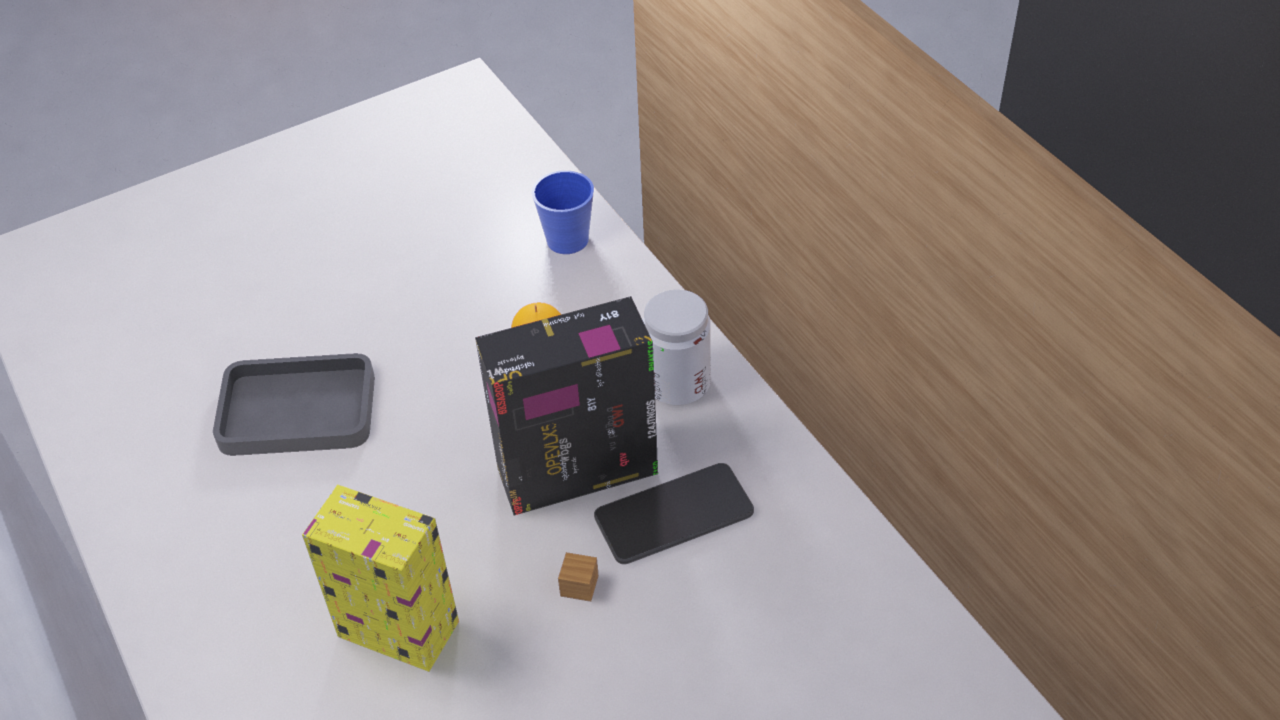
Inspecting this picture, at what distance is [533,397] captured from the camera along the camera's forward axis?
1.370 metres

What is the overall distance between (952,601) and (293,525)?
2.166ft

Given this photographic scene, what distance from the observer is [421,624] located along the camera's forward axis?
1.321 m

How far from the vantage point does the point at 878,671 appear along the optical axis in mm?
1356

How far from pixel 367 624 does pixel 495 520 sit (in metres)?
0.189

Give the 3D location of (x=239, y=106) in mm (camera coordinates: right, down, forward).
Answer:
(-856, -542, 3136)

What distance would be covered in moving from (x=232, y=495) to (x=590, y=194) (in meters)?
0.525

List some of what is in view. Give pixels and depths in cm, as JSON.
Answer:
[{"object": "box", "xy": [571, 403], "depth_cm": 139.4}]

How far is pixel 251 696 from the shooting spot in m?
1.361

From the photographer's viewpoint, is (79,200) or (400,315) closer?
(400,315)

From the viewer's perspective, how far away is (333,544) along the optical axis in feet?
4.156

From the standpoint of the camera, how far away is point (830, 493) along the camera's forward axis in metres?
1.495

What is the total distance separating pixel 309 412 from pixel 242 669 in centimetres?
31.4

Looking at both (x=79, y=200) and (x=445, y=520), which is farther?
(x=79, y=200)

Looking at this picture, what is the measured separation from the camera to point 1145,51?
242.2cm

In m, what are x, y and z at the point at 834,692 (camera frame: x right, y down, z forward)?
(0.178, 0.304, 1.343)

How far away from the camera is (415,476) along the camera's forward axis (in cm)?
152.8

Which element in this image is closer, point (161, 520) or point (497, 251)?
point (161, 520)
